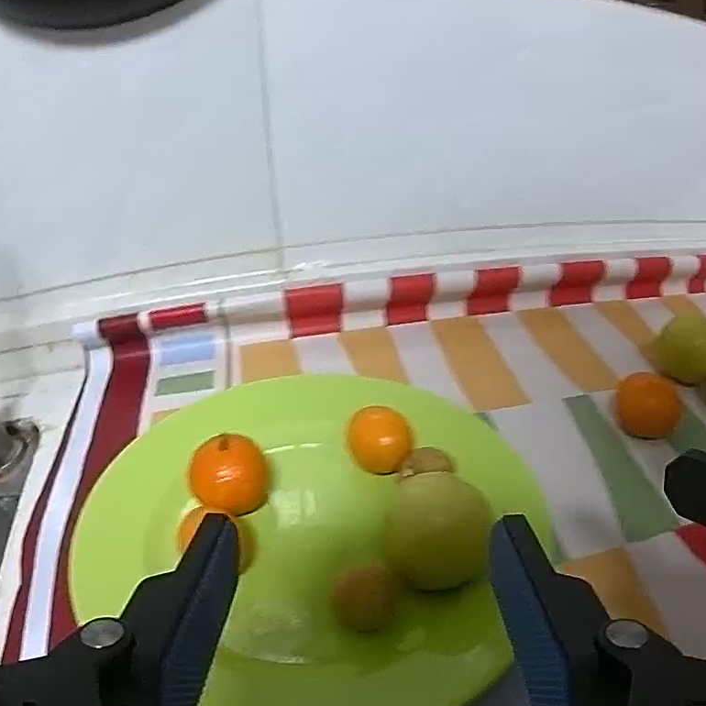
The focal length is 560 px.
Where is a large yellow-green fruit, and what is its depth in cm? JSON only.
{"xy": [439, 519], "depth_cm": 21.6}
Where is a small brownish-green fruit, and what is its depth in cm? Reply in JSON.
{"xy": [362, 593], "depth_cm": 20.9}
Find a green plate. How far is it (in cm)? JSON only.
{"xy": [296, 684], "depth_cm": 19.0}
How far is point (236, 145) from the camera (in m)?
0.342
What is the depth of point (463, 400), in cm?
34.5
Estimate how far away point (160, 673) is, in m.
0.071
